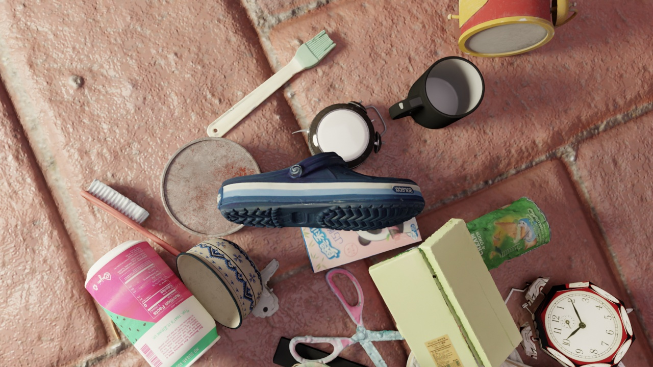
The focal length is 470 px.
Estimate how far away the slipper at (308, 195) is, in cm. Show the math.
Opposite edges: (217, 198), (424, 199)
Real span across the line of sight ≈ 25.1 cm
Span in the image = √((424 − 217)² + (199 − 198)²) = 207 px
Distance = focal length × real span / span in the image = 470 × 25.1 / 207 = 57.0 cm
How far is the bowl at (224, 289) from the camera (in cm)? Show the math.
Opposite edges: (179, 254), (240, 325)
Real span across the line of sight ≈ 11.8 cm
Span in the image = √((240 − 179)² + (325 − 254)²) = 94 px
Distance = focal length × real span / span in the image = 470 × 11.8 / 94 = 59.0 cm
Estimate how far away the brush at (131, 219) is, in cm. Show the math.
Opposite edges: (82, 190), (180, 252)
Real span across the line of sight ≈ 15.3 cm
Span in the image = √((180 − 82)² + (252 − 190)²) = 116 px
Distance = focal length × real span / span in the image = 470 × 15.3 / 116 = 62.0 cm
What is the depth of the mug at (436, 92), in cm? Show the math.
Opposite edges: (390, 115), (481, 74)
Real span across the line of sight ≈ 13.3 cm
Span in the image = √((481 − 390)² + (115 − 74)²) = 100 px
Distance = focal length × real span / span in the image = 470 × 13.3 / 100 = 62.5 cm
